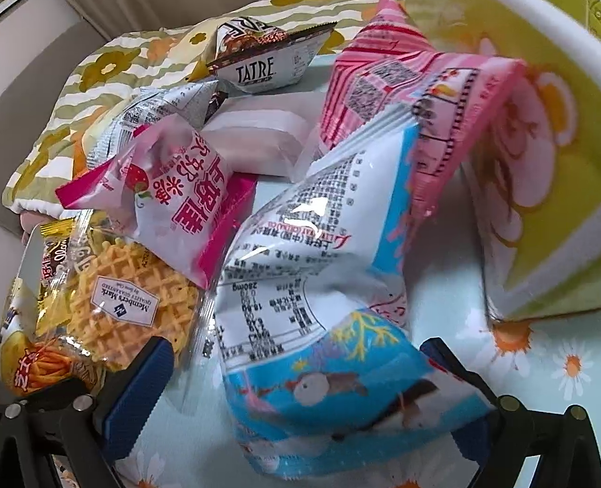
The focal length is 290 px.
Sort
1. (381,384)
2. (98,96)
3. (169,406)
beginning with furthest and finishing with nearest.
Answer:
1. (98,96)
2. (169,406)
3. (381,384)

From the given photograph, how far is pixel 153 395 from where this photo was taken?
0.271 feet

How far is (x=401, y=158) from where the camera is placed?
8.3cm

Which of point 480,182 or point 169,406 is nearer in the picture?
point 480,182

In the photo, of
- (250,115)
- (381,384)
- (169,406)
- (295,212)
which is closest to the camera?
(381,384)

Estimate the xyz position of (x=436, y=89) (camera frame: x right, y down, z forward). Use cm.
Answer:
(4.3, -4.9, 7.4)

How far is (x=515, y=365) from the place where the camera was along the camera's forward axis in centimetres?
10.8

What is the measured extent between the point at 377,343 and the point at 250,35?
225 millimetres

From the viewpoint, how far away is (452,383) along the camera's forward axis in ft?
0.203

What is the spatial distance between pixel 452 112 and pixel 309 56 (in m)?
0.190

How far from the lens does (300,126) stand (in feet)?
0.572

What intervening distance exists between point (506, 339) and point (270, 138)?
7.01 inches

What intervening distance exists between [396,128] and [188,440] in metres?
0.184

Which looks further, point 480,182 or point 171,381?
point 171,381

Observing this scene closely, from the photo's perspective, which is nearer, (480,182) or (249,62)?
(480,182)

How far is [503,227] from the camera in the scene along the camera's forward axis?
0.100 m

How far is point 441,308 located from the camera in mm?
133

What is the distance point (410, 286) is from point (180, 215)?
0.127 m

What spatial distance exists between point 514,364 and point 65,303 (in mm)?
267

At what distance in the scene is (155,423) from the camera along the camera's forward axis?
139 millimetres

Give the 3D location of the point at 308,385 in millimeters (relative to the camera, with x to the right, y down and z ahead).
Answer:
(2, 39, 74)

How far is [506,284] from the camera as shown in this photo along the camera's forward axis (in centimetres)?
9.9

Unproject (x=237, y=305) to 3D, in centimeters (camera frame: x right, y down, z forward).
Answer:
(-2.1, 2.0, 9.2)
